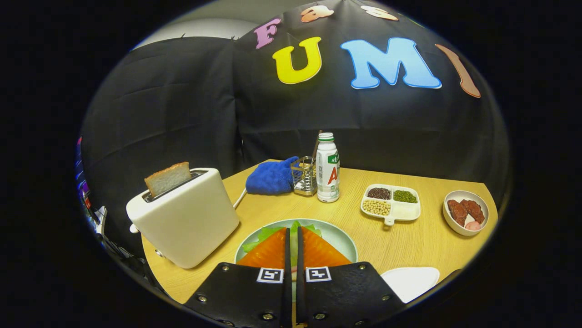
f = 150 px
- Tell me the width of the white bottle in the real world.
Options: 6.0 cm | 19.4 cm | 10.8 cm
- 6.0 cm
- Which of the two, the white bottle or the bread slice near <170, 176>, is further from the camera?
Options: the bread slice | the white bottle
- the white bottle
- Estimate the camera's range to the blue oven mitt.
Options: 23.6 cm | 33.2 cm | 46.8 cm | 65.8 cm
- 46.8 cm
